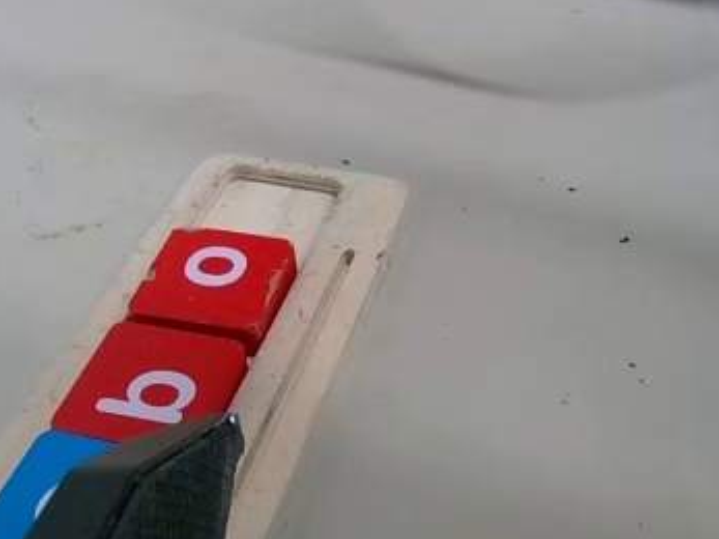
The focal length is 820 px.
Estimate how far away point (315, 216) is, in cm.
22.1
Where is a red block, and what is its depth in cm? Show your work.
Position in the image: (152, 378)
Edge pixels: (81, 374), (230, 400)
Size in pixels = sqrt((230 - 81)^2 + (400 - 374)^2) = 151 px
True size ≈ 3.3 cm
Distance = focal length * true size / size in pixels = 820 * 3.3 / 151 = 17.9 cm
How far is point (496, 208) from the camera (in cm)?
22.7
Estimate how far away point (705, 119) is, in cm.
26.1
